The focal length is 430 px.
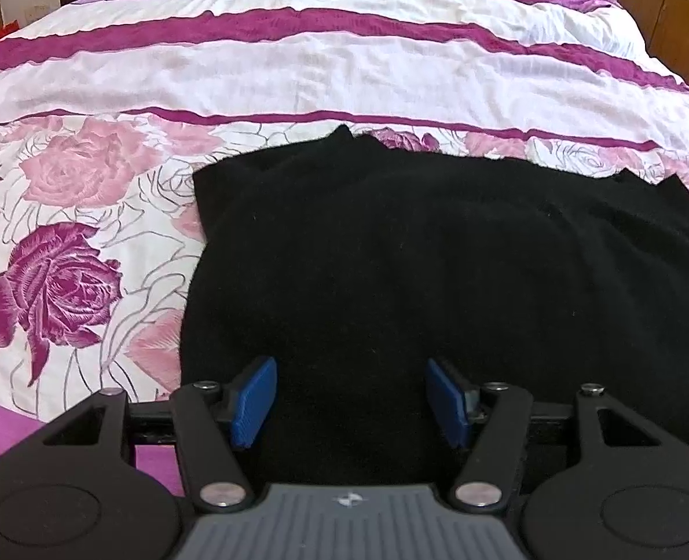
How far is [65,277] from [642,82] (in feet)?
2.63

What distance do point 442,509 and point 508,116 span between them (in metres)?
0.40

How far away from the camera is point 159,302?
202mm

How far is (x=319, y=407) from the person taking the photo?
0.15 metres

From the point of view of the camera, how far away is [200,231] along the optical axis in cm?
23.7

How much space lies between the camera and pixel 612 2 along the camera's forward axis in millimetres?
741

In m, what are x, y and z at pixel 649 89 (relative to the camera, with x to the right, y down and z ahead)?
(0.480, -0.295, 0.507)

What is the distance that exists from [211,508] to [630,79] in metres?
0.77

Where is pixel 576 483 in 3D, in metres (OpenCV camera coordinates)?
(0.038, 0.034, 0.058)

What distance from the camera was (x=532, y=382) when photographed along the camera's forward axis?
16.2 cm

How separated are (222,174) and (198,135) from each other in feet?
0.29

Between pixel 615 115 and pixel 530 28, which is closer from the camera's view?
pixel 615 115

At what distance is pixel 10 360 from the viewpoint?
0.536 ft

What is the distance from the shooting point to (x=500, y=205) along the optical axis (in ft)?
0.78

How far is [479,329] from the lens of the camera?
179 mm

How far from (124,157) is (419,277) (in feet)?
0.75

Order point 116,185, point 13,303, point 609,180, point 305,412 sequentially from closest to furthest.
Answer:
point 305,412
point 13,303
point 116,185
point 609,180

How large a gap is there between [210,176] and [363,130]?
136 mm

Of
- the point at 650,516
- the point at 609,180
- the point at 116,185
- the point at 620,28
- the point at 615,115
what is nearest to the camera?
the point at 650,516

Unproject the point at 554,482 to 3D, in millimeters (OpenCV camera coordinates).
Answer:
(34, 33, 59)

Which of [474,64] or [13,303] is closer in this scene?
[13,303]

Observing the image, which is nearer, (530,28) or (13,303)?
(13,303)

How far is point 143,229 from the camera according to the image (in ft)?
0.76
